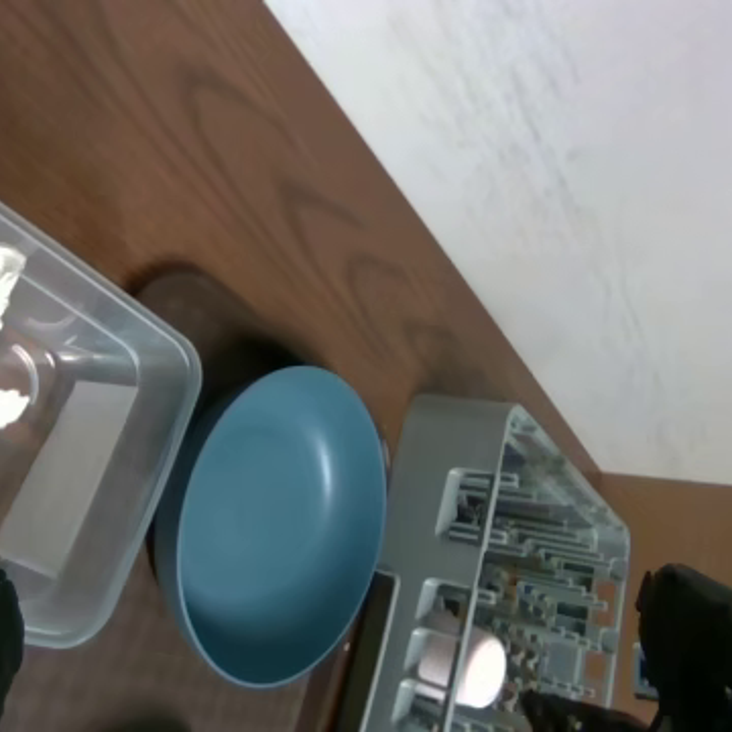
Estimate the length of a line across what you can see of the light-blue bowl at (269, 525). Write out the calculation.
Actual span ≈ 19.9 cm
Edges: (217, 671), (329, 372)
Span in the image = √((329 − 217)² + (671 − 372)²) = 319 px
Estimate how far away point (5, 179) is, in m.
0.325
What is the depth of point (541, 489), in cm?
74.3
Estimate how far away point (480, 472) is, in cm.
56.1
